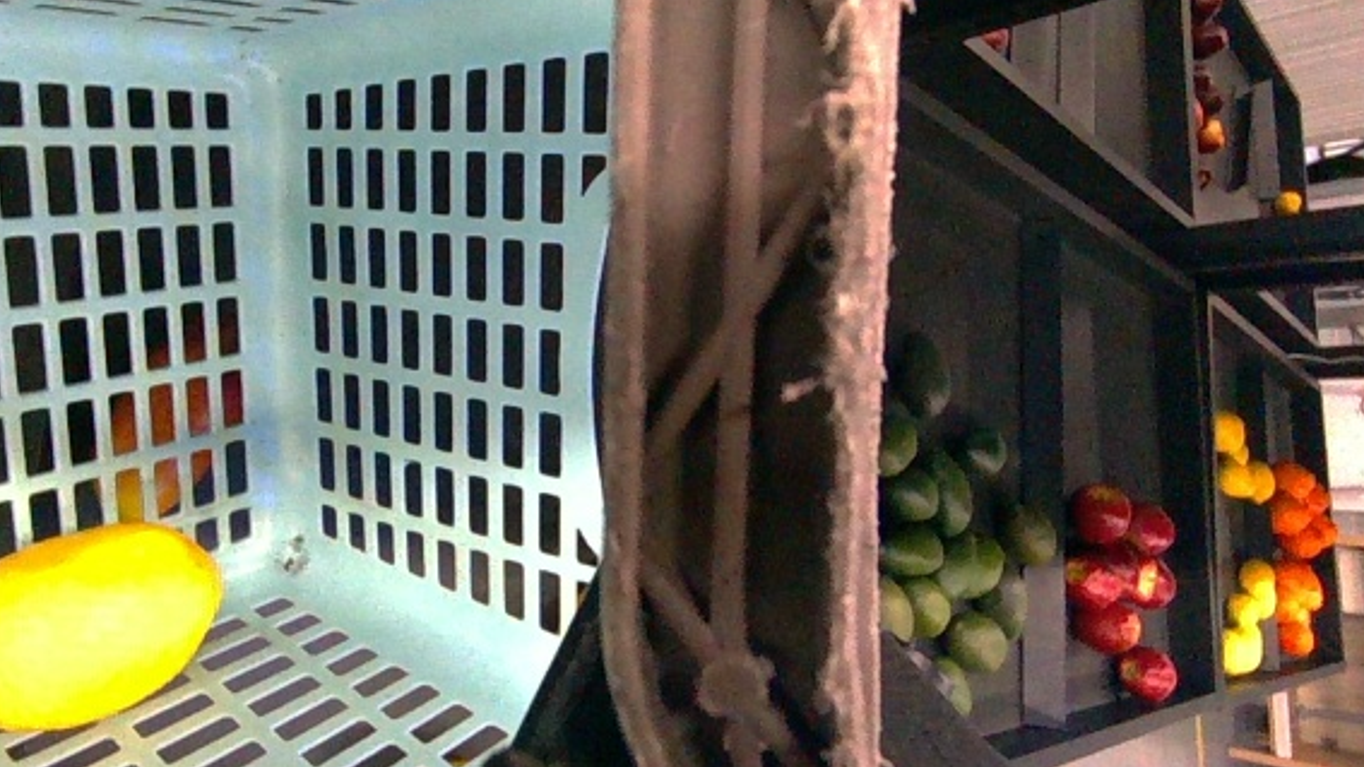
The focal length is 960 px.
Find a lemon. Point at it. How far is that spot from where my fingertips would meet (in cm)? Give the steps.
Where the fingertips would meet: pixel (689, 528), depth ≈ 10.2 cm
Lemon: pixel (78, 621), depth ≈ 29.1 cm
Forward = object depth − fingertip depth = 29.1 − 10.2 = 18.9 cm
Right of the fingertips ≈ -17.0 cm
Down from the fingertips ≈ 6.9 cm
Total distance = √(forward² + right² + down²) = √(18.9² + (-17.0)² + 6.9²) = 26.3 cm
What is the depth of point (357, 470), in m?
0.369
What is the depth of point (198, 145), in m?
0.344
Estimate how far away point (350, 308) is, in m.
0.360
